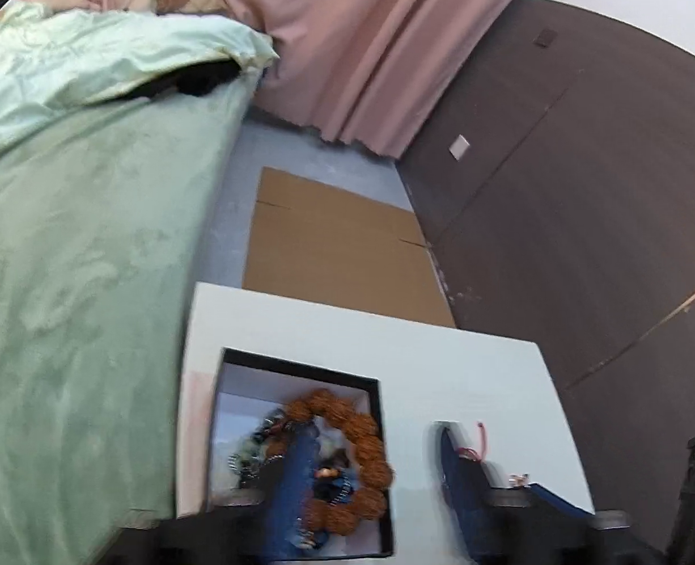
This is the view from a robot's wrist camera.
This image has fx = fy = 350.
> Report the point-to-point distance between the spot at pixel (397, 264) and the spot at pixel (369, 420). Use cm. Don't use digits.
One hundred three centimetres.
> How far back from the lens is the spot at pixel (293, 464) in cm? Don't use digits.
Nine centimetres.
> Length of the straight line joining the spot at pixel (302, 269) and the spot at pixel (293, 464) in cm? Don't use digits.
Ninety-two centimetres.
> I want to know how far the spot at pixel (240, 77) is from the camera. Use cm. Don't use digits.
Sixty-seven centimetres.
